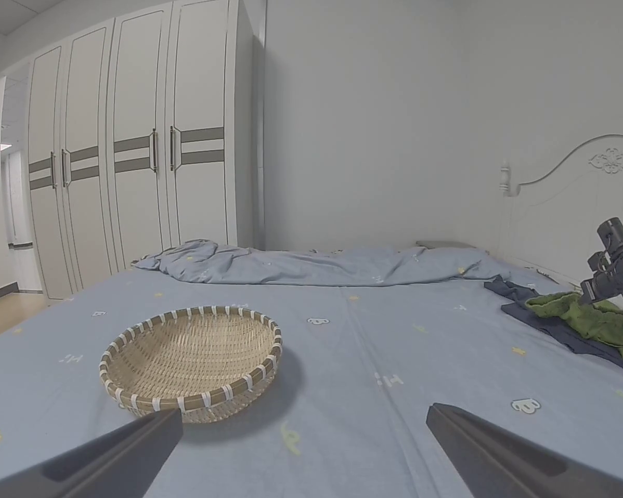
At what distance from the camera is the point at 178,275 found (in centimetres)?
91.6

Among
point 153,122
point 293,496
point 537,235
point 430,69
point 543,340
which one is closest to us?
point 293,496

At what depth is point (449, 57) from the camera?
172.0 centimetres

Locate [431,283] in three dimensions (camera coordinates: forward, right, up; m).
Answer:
(0.927, 0.438, -0.118)

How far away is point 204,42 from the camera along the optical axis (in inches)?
48.24

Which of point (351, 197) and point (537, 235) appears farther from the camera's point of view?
point (351, 197)

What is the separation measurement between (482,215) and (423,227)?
44.5 centimetres

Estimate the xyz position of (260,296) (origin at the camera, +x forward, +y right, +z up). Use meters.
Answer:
(0.778, -0.149, -0.137)

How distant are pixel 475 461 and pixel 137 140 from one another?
1734 mm

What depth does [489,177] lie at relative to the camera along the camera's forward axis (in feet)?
5.137

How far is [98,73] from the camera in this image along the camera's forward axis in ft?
3.907

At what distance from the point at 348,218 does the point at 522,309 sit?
4.512ft

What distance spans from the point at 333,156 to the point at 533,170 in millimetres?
1231

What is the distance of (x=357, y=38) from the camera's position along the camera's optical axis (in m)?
1.693

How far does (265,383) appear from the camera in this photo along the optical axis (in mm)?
321

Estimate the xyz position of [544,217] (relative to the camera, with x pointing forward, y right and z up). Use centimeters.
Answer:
(106.9, 112.5, 18.5)

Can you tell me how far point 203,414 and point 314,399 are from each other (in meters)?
0.167

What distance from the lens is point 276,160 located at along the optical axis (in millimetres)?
1842

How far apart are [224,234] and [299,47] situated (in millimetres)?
1447

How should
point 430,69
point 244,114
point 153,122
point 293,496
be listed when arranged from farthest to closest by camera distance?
point 430,69
point 244,114
point 153,122
point 293,496

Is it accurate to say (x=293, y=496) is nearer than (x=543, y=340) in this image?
Yes

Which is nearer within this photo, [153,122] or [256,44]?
[153,122]

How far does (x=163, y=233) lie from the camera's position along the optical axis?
1391mm
